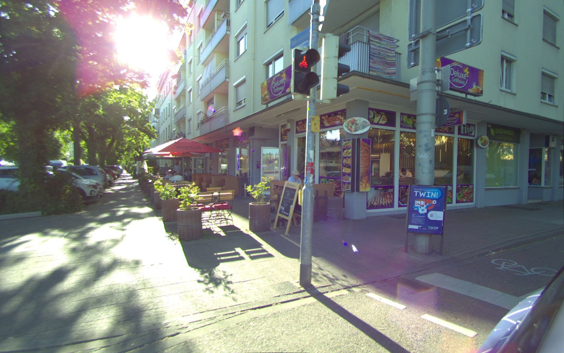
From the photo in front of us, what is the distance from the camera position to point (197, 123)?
83.1ft

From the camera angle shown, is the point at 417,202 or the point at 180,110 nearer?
the point at 417,202

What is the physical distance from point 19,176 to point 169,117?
106 feet

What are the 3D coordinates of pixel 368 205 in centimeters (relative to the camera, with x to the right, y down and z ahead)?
(252, 86, 818)

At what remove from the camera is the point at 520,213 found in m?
9.33

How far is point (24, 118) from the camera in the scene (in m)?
8.44

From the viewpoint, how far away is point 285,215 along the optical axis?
851cm

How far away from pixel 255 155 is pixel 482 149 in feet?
30.2

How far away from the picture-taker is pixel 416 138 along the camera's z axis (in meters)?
5.50

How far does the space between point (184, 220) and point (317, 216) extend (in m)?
3.38

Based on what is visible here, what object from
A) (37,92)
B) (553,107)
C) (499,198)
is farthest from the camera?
(553,107)

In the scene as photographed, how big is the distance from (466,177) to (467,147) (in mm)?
1118

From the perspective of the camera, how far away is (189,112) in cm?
2801

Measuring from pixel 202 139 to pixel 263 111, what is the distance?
1104cm

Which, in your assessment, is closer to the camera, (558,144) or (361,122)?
(361,122)

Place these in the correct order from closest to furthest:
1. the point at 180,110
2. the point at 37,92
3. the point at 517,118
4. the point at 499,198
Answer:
1. the point at 37,92
2. the point at 517,118
3. the point at 499,198
4. the point at 180,110

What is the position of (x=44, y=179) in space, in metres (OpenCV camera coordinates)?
(-7.82, 0.20, 9.76)

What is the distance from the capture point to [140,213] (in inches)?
374

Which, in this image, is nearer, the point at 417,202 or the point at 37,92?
the point at 417,202

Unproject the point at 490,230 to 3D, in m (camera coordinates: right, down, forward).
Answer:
(5.01, 1.30, 6.90)

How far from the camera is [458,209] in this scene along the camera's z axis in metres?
9.97

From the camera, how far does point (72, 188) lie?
33.2ft

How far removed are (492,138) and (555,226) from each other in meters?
4.18
